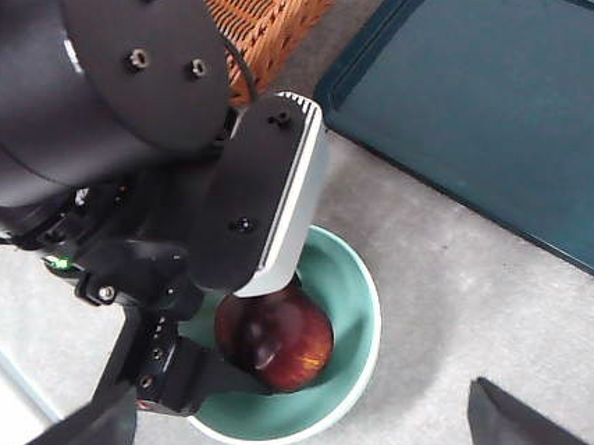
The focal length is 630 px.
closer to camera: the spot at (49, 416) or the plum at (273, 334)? the plum at (273, 334)
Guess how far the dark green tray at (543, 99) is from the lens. approximately 0.385 m
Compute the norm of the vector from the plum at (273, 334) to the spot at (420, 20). approximately 0.252 m
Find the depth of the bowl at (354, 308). approximately 0.332 m
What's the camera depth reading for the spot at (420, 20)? approximately 0.439 m
